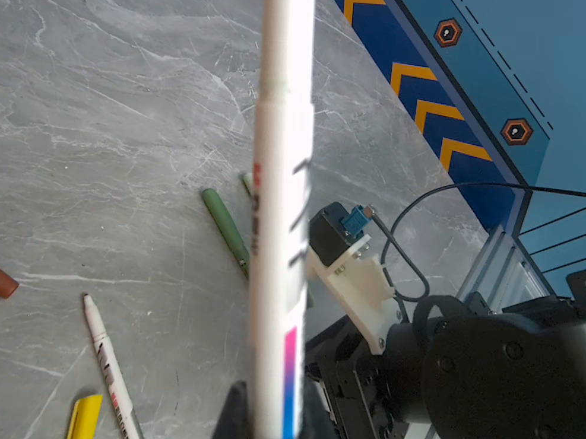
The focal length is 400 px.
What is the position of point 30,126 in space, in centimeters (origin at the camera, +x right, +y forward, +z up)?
(-20.2, 29.1, 6.7)

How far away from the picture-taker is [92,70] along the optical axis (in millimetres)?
340

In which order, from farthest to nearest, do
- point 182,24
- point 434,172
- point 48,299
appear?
point 434,172 → point 182,24 → point 48,299

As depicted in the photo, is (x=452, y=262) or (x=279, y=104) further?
(x=452, y=262)

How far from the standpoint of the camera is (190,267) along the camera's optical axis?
1.092 feet

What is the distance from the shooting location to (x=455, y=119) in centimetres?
72.6

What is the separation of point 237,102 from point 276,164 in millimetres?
397

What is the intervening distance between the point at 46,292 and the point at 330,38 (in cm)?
54.1

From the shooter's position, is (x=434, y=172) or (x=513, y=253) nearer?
(x=434, y=172)

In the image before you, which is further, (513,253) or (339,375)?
(513,253)

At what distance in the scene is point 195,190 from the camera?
36.4cm

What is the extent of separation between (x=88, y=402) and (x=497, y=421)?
22.2 centimetres

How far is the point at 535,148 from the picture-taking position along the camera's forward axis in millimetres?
673

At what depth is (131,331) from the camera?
28.8cm

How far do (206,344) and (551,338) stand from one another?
0.766 ft

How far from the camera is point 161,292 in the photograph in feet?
1.022

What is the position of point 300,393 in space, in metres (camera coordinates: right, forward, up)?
(0.001, 0.081, -0.031)

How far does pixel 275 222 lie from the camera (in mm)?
69

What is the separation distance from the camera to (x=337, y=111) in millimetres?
563

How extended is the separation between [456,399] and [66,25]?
15.61 inches

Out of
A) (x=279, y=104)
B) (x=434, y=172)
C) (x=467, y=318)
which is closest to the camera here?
(x=279, y=104)

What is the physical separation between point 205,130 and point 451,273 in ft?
1.288

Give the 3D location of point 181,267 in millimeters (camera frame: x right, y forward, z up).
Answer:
(-93, 328, -35)
